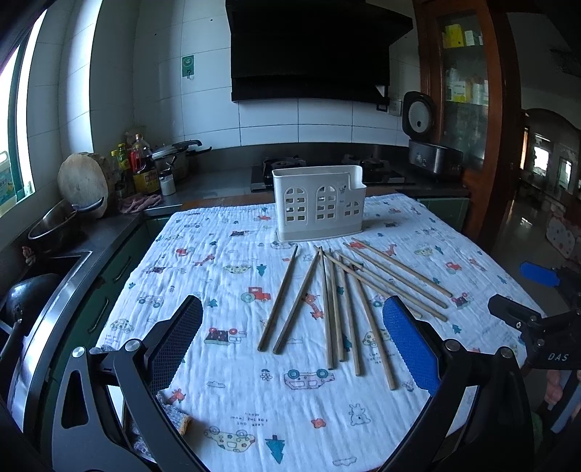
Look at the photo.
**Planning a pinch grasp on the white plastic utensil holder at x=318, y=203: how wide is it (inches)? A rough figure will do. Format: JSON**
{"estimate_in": 7}

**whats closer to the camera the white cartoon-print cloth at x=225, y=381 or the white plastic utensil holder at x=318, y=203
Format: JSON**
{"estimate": "white cartoon-print cloth"}

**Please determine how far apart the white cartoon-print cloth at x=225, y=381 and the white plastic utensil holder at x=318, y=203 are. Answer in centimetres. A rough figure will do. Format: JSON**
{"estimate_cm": 35}

